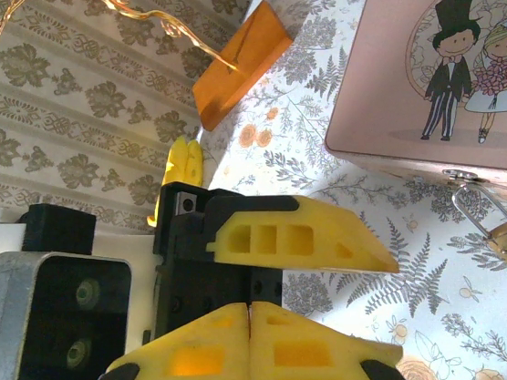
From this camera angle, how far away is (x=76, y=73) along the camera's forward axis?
592mm

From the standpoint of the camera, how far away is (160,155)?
72.8 cm

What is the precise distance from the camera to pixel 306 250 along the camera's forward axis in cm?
12.3

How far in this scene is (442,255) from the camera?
0.323 metres

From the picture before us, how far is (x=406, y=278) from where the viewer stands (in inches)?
13.44

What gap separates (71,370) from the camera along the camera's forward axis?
10.9 cm

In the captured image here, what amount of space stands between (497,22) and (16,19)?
0.613 metres

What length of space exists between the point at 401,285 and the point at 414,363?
2.67 inches

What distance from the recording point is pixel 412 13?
0.307 meters

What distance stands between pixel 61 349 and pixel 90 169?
608 mm

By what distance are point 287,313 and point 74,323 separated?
71mm

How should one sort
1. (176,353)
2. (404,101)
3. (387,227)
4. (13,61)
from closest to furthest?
(176,353)
(404,101)
(387,227)
(13,61)

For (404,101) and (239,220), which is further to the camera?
(404,101)

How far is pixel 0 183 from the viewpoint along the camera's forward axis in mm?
574

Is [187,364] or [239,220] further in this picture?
[239,220]

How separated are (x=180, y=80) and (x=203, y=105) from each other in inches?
3.83

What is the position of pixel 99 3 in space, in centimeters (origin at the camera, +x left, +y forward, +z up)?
(25.9, 58.0, 31.2)

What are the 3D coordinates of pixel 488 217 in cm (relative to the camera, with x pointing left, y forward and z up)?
(-20.0, 30.6, -2.4)

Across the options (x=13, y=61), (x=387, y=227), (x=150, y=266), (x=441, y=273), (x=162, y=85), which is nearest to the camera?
(x=150, y=266)

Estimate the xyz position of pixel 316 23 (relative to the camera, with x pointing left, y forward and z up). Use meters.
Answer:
(-0.091, 0.517, 0.243)

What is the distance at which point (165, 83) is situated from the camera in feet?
2.263

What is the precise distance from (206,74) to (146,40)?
0.408 feet
